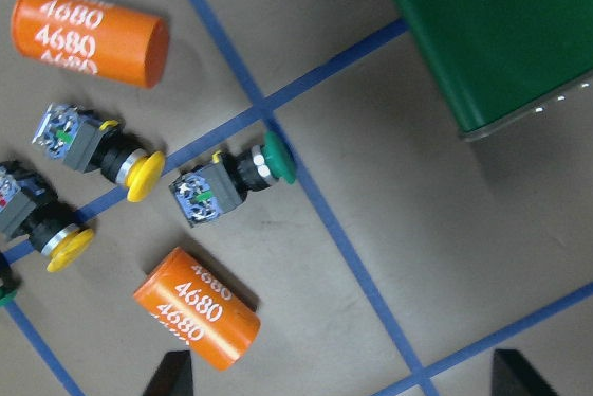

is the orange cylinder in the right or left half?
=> left
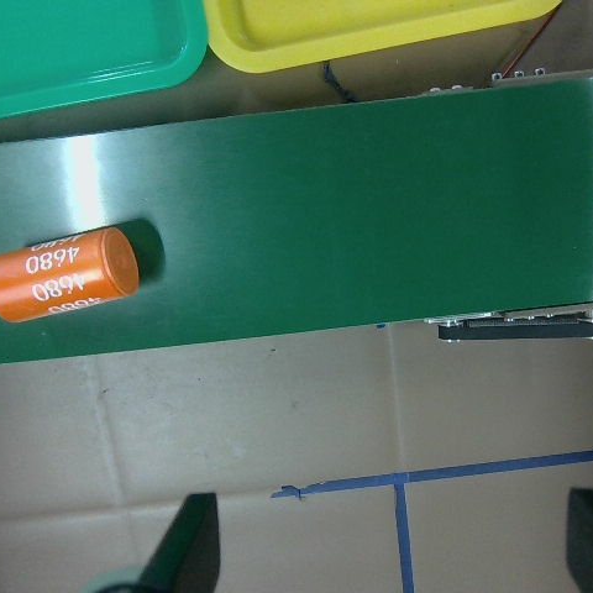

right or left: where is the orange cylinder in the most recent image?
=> left
